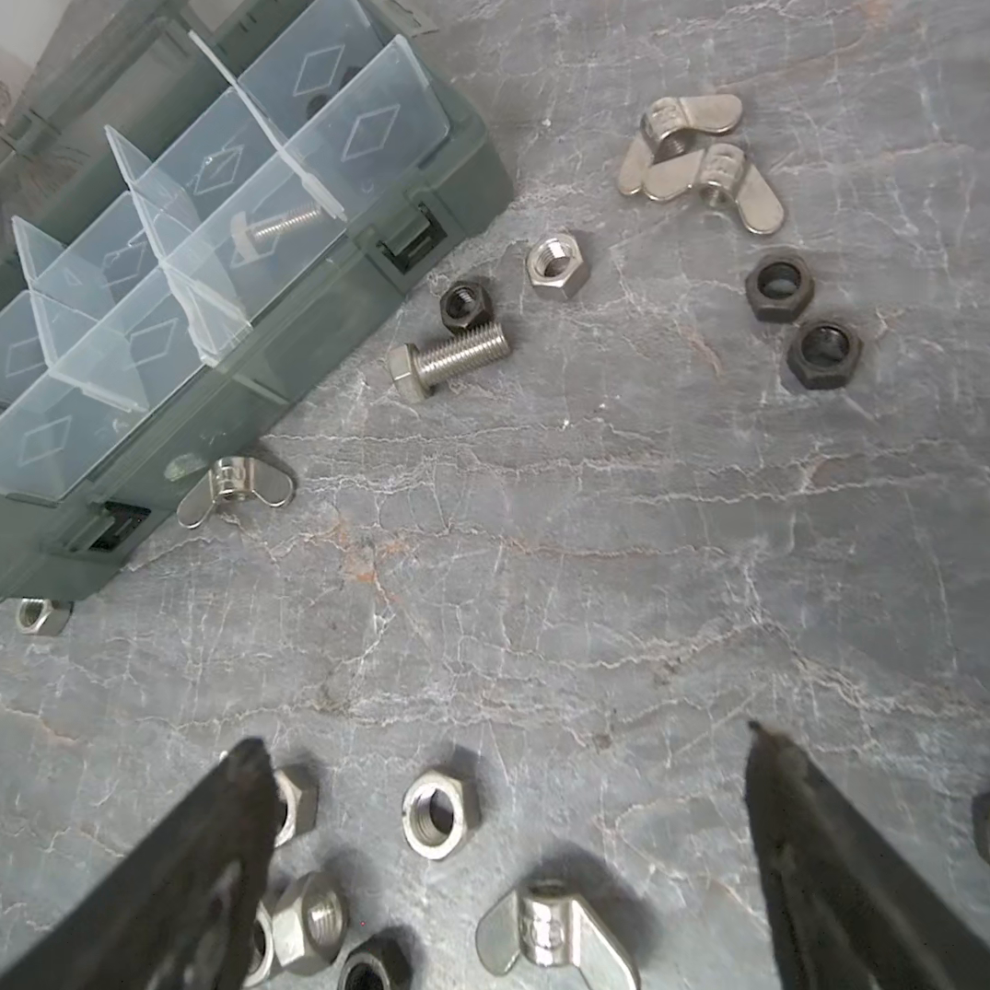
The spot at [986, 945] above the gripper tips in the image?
No.

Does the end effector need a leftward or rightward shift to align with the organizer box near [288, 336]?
Left.

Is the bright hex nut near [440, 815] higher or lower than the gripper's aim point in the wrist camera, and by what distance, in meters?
Down 0.129 meters.

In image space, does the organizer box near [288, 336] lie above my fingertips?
Yes.

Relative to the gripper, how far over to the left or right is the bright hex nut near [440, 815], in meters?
Left 0.022 meters.

